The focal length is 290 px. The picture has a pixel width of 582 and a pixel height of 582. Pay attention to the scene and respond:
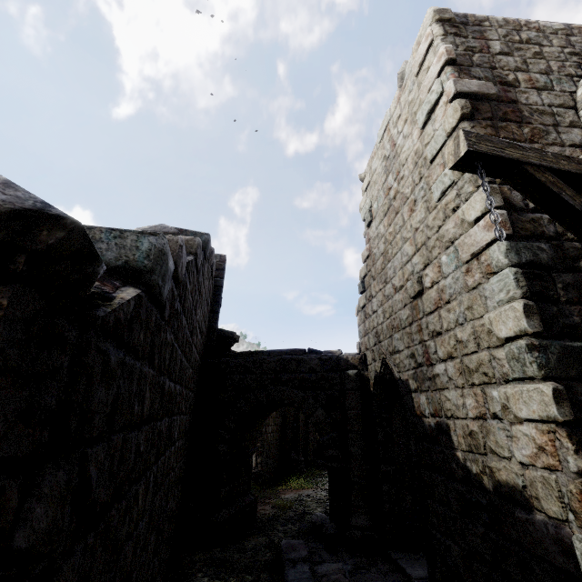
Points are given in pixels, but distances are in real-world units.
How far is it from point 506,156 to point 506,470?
3.37 m

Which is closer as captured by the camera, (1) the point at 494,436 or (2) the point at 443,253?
(1) the point at 494,436

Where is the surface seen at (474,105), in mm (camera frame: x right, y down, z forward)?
(2807, -2848, 4457)

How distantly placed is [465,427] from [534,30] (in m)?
7.20

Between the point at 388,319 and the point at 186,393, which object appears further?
the point at 388,319

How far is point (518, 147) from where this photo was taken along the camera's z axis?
218 cm

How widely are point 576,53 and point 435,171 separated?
344cm

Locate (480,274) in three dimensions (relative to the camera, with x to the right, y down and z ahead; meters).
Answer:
(2.51, -0.22, 3.85)

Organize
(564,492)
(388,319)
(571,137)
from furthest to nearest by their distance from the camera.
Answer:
(388,319) > (571,137) > (564,492)

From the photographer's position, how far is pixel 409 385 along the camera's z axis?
5680 mm

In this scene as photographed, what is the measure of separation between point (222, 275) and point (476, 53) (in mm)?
8738

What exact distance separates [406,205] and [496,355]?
3.59 m

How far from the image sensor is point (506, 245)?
346 cm

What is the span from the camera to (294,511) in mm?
10766

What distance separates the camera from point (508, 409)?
10.7 ft

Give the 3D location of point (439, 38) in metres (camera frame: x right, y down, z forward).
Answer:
(2.61, -4.43, 5.11)

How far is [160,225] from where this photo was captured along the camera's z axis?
12.2ft

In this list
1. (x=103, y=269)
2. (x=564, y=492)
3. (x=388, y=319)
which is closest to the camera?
(x=103, y=269)

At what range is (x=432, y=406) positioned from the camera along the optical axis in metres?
4.87

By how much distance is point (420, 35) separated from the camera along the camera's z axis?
5.71 meters

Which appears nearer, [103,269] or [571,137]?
[103,269]

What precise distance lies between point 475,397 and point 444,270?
1.92 m

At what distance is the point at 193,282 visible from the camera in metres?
4.97
